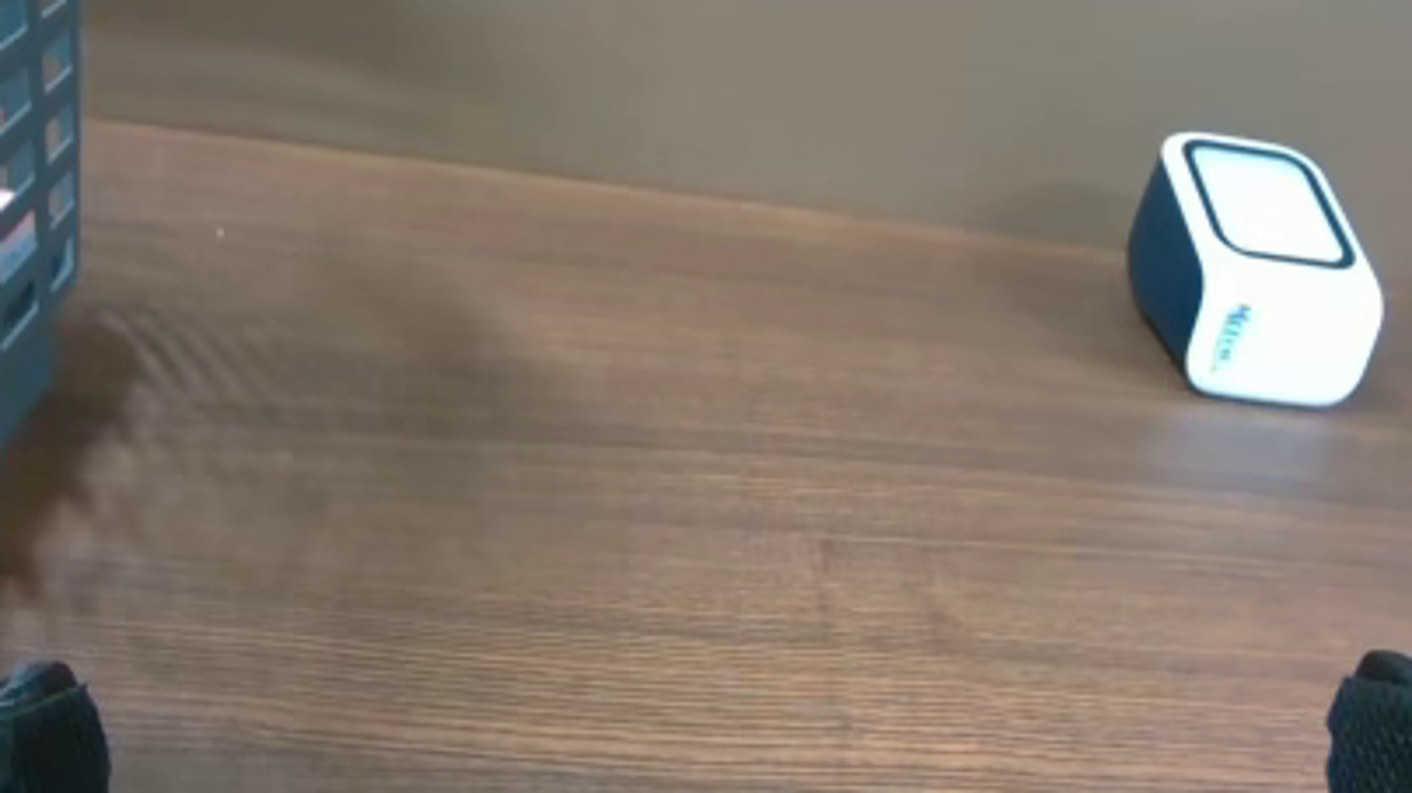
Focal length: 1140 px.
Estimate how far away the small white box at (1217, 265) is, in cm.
52.2
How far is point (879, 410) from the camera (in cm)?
47.1
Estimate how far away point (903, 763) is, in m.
0.316
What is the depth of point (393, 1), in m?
0.575
